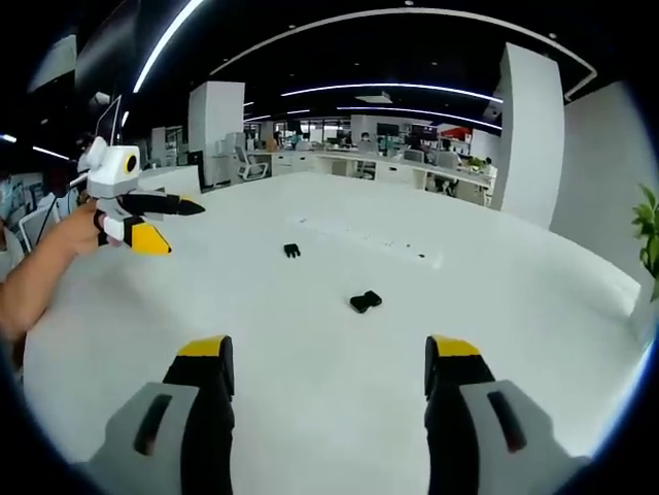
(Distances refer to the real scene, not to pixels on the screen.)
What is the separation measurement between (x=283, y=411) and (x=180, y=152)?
577.3 cm

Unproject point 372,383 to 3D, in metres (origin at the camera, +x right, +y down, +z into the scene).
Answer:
(0.032, 0.098, 0.131)

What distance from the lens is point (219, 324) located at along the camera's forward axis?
0.570 ft

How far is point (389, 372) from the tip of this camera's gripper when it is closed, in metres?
0.054

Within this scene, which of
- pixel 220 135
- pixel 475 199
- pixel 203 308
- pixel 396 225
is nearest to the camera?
pixel 203 308

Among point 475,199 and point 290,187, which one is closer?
point 290,187

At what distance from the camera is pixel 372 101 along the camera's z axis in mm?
4159

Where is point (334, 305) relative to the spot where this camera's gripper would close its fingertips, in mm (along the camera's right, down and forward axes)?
(-5, 3, 80)

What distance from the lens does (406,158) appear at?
2972 mm

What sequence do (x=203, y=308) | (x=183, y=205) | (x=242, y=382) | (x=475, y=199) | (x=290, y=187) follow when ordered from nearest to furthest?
(x=242, y=382)
(x=203, y=308)
(x=183, y=205)
(x=290, y=187)
(x=475, y=199)

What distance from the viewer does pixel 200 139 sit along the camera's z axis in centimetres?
352.7

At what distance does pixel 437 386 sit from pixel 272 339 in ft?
0.451

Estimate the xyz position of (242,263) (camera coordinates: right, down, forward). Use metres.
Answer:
(-0.113, 0.022, 0.269)

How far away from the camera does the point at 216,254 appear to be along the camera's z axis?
0.950ft

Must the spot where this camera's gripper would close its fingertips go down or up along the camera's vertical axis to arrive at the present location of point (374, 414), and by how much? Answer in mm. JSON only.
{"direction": "down", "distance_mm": 54}

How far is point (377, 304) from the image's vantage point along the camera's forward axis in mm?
204

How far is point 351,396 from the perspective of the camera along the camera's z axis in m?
0.122

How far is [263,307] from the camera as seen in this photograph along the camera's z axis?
0.199m

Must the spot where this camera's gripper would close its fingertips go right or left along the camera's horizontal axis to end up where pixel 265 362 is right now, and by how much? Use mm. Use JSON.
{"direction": "left", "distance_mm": 60}

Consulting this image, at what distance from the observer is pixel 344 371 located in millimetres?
141

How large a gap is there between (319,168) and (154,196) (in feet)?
8.174

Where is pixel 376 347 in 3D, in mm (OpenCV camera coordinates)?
(40, 82, 162)

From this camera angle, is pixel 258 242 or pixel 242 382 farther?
pixel 258 242

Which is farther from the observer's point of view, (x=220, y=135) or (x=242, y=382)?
(x=220, y=135)

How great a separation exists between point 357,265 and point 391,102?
549.3 cm

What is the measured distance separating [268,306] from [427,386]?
164 mm

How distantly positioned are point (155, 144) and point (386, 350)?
6.044m
